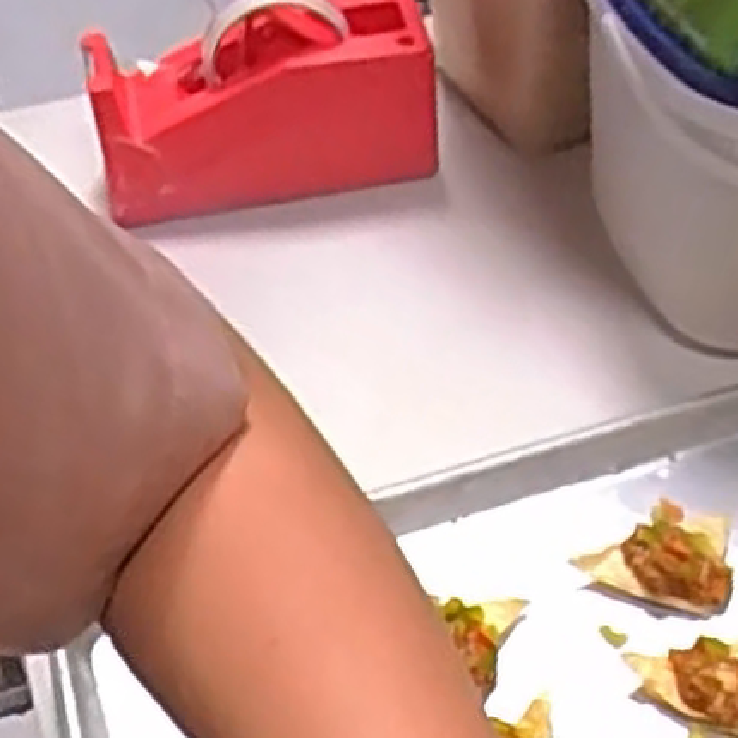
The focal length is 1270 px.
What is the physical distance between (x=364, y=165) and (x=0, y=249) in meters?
0.577

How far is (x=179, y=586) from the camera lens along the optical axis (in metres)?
0.298

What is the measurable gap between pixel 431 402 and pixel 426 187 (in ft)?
0.625

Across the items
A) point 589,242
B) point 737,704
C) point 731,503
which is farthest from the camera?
point 589,242

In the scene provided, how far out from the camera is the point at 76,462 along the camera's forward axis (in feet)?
0.895

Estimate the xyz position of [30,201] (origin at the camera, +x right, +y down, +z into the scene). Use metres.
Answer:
(-0.067, -0.032, 0.265)

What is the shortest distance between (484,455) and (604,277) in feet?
0.612

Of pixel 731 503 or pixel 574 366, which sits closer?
pixel 731 503

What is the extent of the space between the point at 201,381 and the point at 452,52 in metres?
0.646

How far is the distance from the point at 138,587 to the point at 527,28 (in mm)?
585

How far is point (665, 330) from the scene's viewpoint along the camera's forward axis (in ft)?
2.379

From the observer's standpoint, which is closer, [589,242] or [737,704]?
[737,704]

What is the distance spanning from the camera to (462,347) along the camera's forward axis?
0.732 m

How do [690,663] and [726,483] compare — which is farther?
[726,483]

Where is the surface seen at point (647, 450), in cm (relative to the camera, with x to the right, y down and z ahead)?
(14.5, 4.2, 65.5)

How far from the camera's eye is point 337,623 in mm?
292

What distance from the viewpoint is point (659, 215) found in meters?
0.670

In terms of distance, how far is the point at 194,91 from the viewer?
80.6 cm

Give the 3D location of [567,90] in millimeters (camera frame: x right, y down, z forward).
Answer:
(125, -171, 825)

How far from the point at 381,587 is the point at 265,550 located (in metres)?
0.031

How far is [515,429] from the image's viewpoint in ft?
2.135

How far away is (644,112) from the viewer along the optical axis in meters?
0.635

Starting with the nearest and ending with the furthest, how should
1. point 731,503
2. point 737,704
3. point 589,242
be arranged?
point 737,704 → point 731,503 → point 589,242
